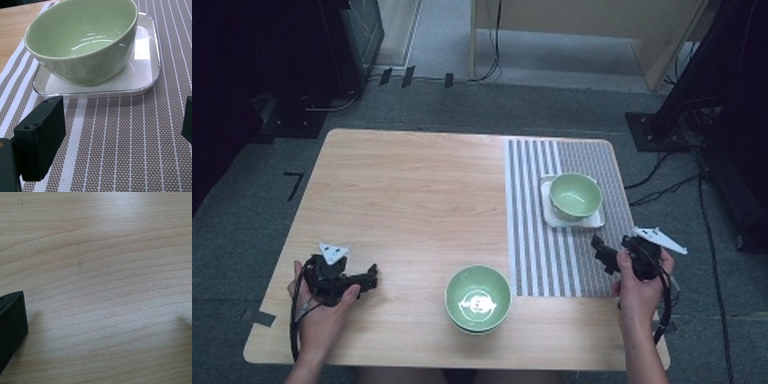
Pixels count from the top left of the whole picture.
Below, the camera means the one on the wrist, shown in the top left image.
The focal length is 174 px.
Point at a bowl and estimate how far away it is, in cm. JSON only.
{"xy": [83, 39], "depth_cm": 24.4}
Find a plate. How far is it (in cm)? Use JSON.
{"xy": [141, 72], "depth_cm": 20.9}
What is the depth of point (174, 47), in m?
0.227
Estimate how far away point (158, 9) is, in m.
0.290
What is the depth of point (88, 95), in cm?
19.4
